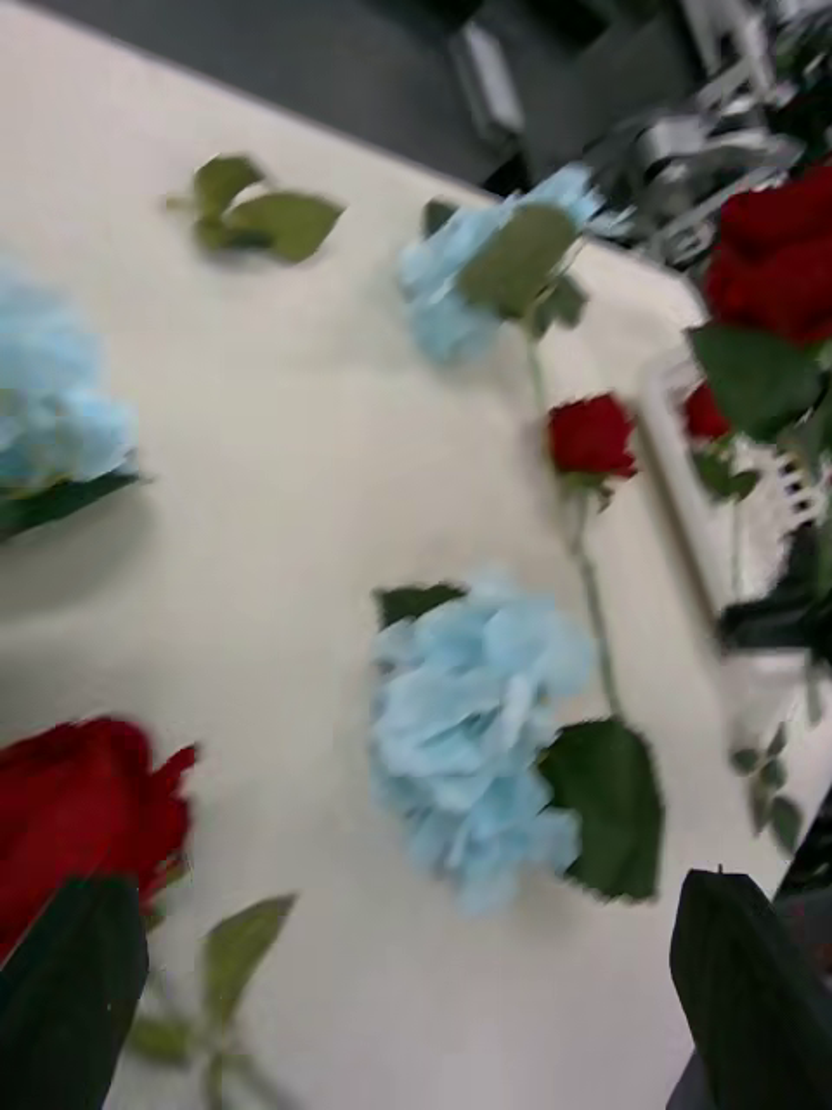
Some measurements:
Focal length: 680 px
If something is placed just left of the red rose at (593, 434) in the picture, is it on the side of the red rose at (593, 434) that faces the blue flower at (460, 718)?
Yes.
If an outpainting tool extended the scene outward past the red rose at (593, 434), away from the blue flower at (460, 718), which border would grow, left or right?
Right.
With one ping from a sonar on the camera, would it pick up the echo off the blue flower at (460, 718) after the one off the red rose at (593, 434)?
No.
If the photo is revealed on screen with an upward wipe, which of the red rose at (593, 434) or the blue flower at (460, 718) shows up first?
The blue flower.
